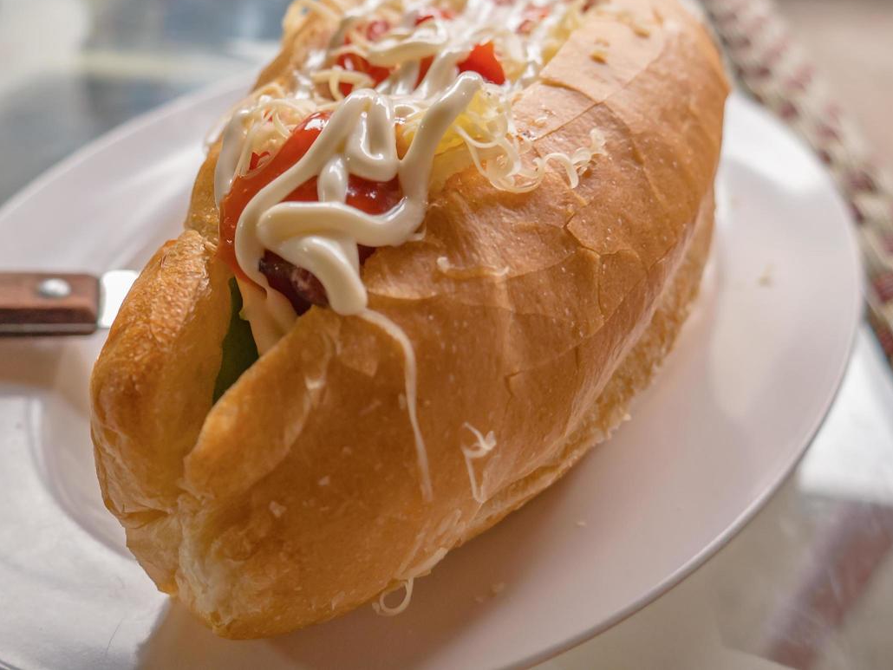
Along the camera's viewing axis, the bread roll at [466, 317] is 26.6 centimetres out.
Taking depth into account, the spot at [642, 149] and the bread roll at [466, 317] are 7.1 centimetres apart.
The spot at [533, 401] is at a depth of 27.6 centimetres.
The distance from the camera to the spot at [642, 149] comes out to 31.5 centimetres.
The spot at [243, 455] and the spot at [533, 401] sit about 5.8 centimetres from each other.
